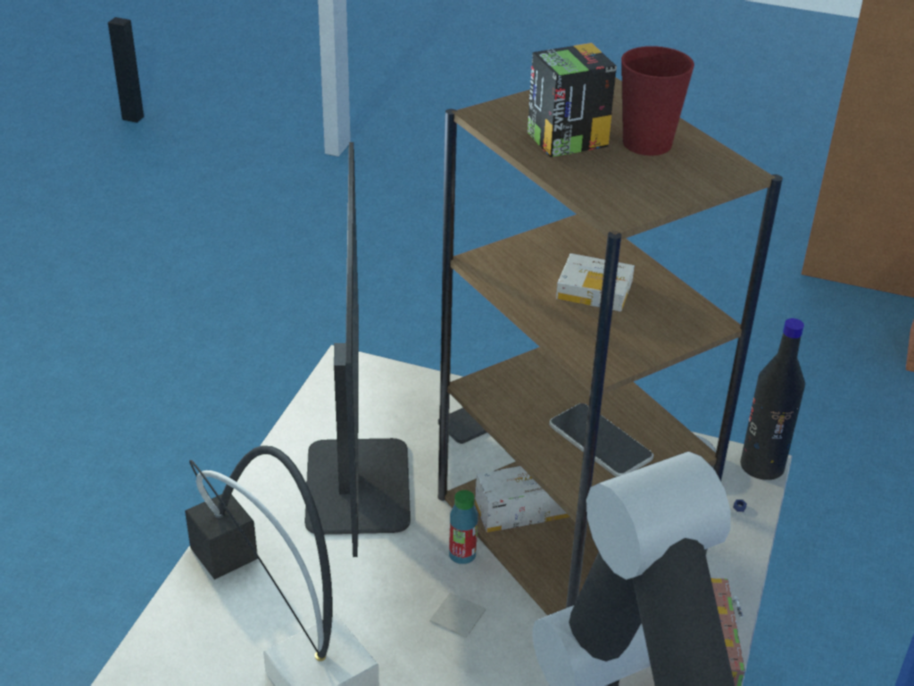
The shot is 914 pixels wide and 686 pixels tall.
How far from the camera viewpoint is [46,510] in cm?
339.0

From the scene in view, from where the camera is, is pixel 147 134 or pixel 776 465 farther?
pixel 147 134

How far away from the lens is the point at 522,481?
2.067 metres

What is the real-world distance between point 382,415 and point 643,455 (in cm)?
59.4

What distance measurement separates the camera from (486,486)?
2055mm

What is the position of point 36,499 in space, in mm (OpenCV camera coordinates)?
(-1106, 412, 3420)

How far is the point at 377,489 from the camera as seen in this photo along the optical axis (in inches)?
84.34

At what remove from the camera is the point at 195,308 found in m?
4.106

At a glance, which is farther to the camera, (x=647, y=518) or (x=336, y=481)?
(x=336, y=481)

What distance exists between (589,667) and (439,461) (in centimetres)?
55.7

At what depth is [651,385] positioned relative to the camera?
3856 millimetres

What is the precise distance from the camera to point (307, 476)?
216.2cm

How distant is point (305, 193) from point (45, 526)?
5.723 ft

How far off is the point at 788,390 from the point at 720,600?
19.17 inches

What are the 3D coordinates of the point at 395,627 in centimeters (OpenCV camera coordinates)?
(-9.0, 42.1, 192.6)

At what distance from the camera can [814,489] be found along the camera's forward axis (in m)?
3.522

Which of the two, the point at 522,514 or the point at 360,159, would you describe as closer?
the point at 522,514
